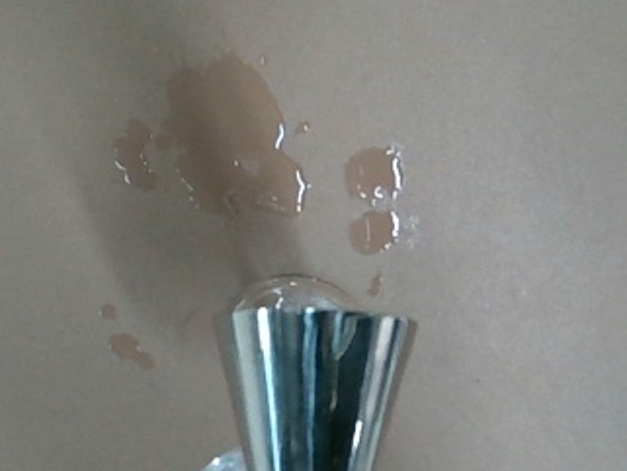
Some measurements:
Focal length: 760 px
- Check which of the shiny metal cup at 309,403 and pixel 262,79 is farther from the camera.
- pixel 262,79
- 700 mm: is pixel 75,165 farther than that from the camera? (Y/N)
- N
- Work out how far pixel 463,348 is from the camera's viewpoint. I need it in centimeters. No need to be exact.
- approximately 35 cm
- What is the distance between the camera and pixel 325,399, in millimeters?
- approximately 135 mm
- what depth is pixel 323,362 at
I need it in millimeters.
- approximately 135 mm
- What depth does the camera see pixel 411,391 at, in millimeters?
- approximately 357 mm
